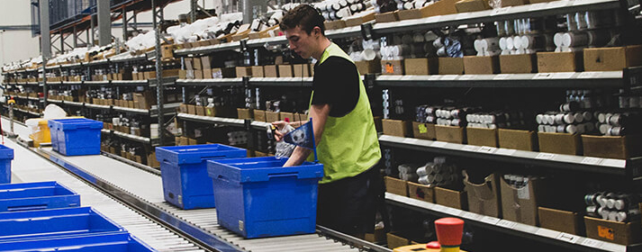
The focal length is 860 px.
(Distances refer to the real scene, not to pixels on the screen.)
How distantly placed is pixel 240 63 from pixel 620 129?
5.56 meters

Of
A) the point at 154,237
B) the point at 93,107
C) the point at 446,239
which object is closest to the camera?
the point at 446,239

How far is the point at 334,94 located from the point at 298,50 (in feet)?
0.96

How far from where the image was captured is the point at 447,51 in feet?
18.7

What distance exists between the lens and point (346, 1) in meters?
6.63

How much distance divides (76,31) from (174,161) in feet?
62.6

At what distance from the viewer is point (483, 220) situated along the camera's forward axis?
5350 millimetres

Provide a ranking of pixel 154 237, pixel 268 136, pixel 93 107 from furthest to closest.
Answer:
pixel 93 107 → pixel 268 136 → pixel 154 237

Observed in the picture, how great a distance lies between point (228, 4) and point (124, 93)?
2.38 meters

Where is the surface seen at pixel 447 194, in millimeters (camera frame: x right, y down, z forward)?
(823, 449, 5668)

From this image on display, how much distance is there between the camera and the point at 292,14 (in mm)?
3805

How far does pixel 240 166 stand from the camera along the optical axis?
4.10m

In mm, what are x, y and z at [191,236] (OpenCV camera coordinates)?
(-581, 494, 3816)

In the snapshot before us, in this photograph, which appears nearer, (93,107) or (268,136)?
(268,136)

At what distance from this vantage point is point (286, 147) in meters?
4.19

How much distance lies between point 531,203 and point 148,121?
8.40 metres

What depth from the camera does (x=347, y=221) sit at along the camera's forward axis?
3967 mm

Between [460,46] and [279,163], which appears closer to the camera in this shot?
[279,163]

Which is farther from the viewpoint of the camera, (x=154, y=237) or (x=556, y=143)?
(x=556, y=143)

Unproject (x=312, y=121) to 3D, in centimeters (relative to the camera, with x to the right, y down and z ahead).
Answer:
(-4, -2, 374)

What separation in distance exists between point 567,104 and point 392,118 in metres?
1.92

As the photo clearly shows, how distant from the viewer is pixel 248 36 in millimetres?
8022

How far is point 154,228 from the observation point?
13.3 ft
